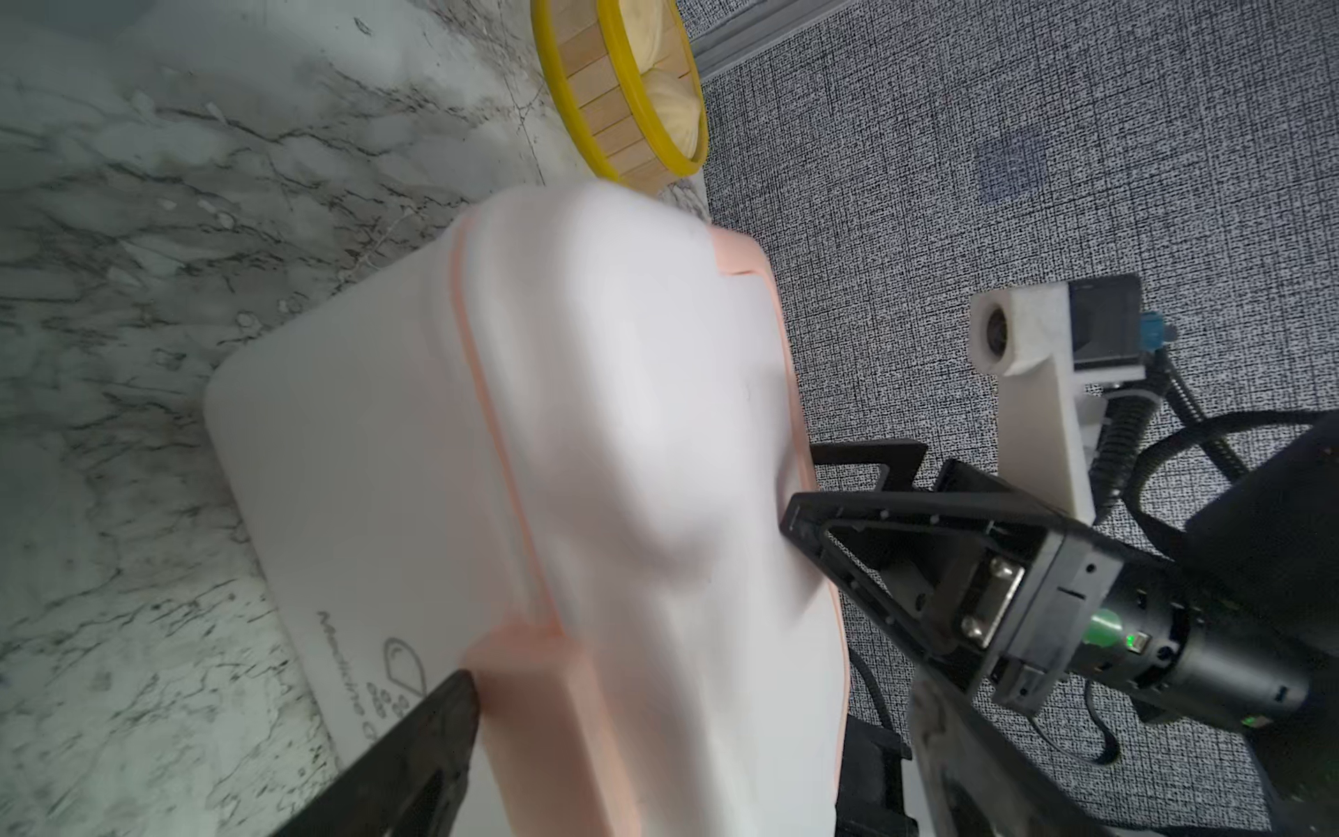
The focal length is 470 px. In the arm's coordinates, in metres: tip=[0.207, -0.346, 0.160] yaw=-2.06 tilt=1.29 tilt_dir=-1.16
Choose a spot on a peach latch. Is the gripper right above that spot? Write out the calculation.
Peach latch: at (529, 674)
Spot straight below the gripper: (377, 674)
Offset right in the picture ≈ -0.019 m, after correcting for the viewing angle (in raw pixels, the point is right of the landing spot)
Offset up in the picture ≈ 0.004 m
Picture right, in the arm's axes = (cos(yaw), sin(yaw)) = (cos(-2.06), sin(-2.06)) = (-0.470, -0.883)
Picture up, in the arm's axes = (-sin(yaw), cos(yaw)) = (0.883, -0.470)
Move = offset right * picture right + offset up * picture up = -0.019 * (-0.470, -0.883) + 0.004 * (0.883, -0.470) = (0.012, 0.015) m
New position = tip + move = (0.207, -0.346) + (0.012, 0.015) = (0.219, -0.331) m
Distance to move = sqrt(0.012^2 + 0.015^2) = 0.019 m
Lined up (within 0.02 m)? 0.019 < 0.02, so yes
